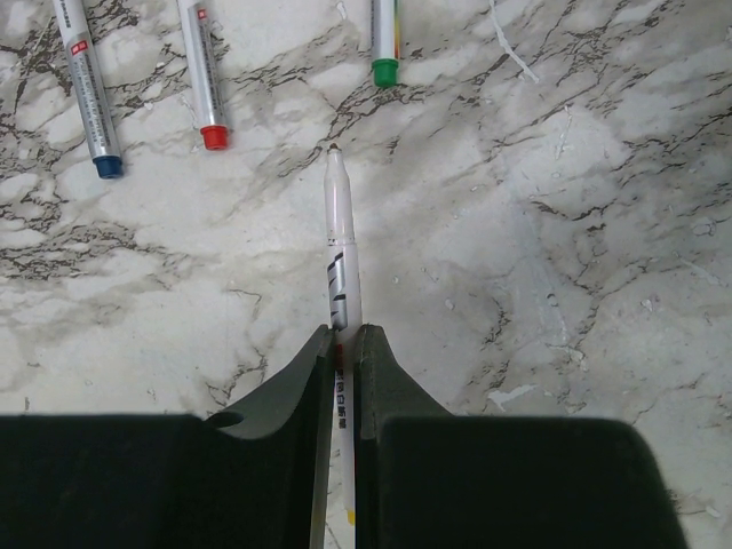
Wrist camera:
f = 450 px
Checking: how far is the spot at pixel (191, 269) from my camera right now, in m? Use a full sentence. -> The camera is separated from the spot at pixel (191, 269) by 0.193 meters.
what depth is the spot at pixel (182, 58) at
Report lengths in m. Use a full sentence. -> The depth at the spot at pixel (182, 58) is 0.185 meters.
From this vantage point, how far off is the spot at pixel (288, 368), in m? Use a full sentence. -> The distance between the lens and the spot at pixel (288, 368) is 0.102 meters.
What distance is the spot at pixel (182, 174) from the camera at, in m? Use a full sentence. -> The distance from the camera to the spot at pixel (182, 174) is 0.189 meters.
Need to know if the spot at pixel (174, 117) is further from the camera than the spot at pixel (558, 472). Return a boolean. -> True
How far does the spot at pixel (509, 117) lie from the point of view of this shot, in m? Use a full sentence. -> The distance from the camera to the spot at pixel (509, 117) is 0.172 meters.
If I drew a straight line from the spot at pixel (509, 117) to the spot at pixel (558, 472), how long would it be, in m? Use a full sentence. -> From the spot at pixel (509, 117) to the spot at pixel (558, 472) it is 0.165 meters.
